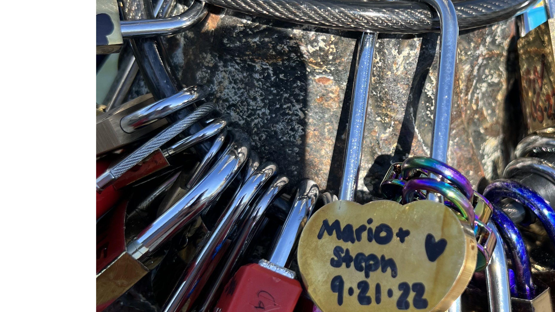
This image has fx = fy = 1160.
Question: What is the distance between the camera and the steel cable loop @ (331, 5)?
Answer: 31.4 cm

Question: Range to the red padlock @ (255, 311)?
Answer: 31.6 cm

